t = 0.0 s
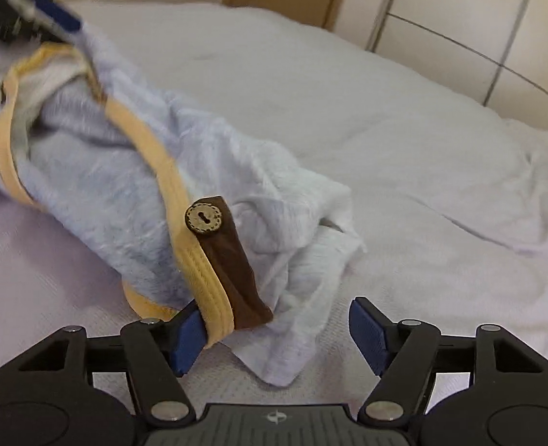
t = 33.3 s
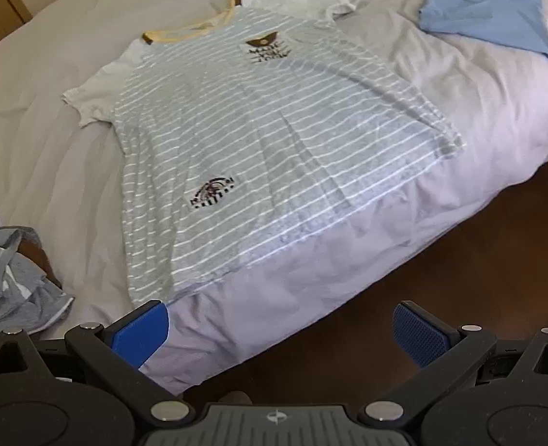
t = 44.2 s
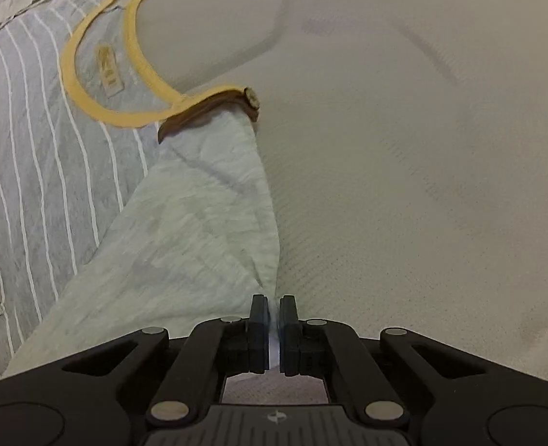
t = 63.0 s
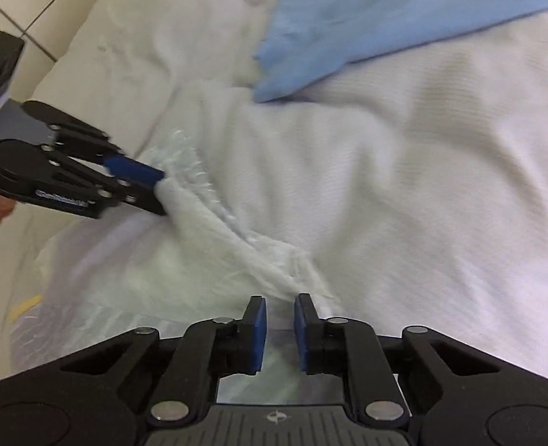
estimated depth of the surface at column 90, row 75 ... 61.0 cm.
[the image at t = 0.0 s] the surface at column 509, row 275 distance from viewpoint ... 22.2 cm.
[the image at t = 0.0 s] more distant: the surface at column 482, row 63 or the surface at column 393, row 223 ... The surface at column 482, row 63.
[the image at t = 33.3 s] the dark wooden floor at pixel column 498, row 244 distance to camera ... 91.1 cm.
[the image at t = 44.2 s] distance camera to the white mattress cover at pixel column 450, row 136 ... 18.2 cm.
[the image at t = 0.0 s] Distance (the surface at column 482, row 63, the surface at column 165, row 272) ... 204.5 cm.
